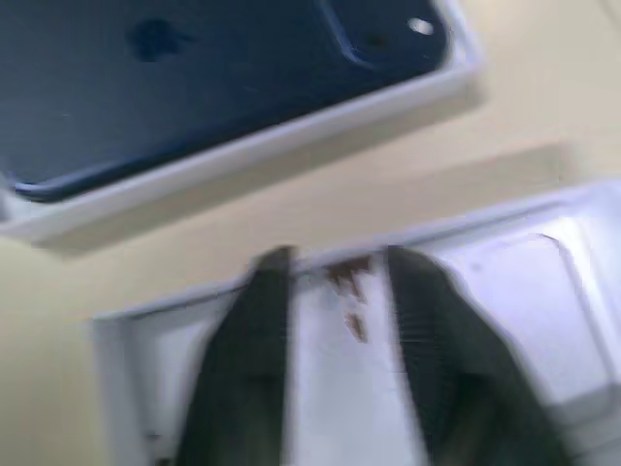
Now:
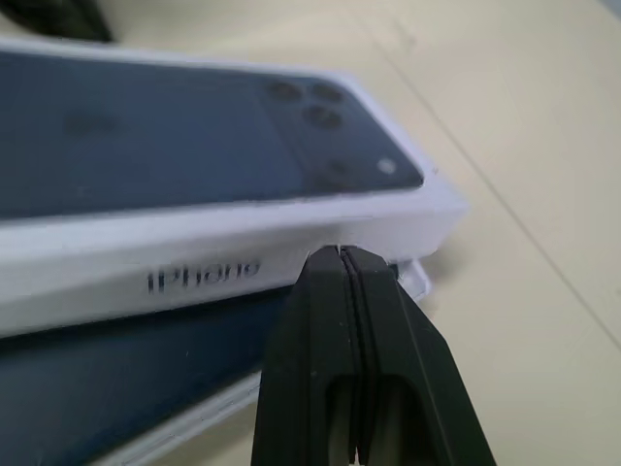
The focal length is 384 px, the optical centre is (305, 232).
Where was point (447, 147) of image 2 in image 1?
out of view
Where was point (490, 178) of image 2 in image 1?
out of view
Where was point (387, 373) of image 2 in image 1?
on the gripper
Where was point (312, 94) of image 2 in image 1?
out of view
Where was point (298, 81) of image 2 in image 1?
out of view
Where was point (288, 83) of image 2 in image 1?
out of view
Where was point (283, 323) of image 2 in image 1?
on the gripper
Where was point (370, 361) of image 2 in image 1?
on the gripper
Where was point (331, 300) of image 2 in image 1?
on the gripper
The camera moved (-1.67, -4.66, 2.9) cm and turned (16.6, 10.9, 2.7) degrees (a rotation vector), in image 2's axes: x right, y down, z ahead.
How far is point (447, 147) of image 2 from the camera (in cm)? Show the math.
Same point in image 1: out of view, so can't triangulate
Depth by eye ≈ 25.5 cm
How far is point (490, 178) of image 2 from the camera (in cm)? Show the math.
Same point in image 1: out of view, so can't triangulate
Depth by eye ≈ 25.1 cm
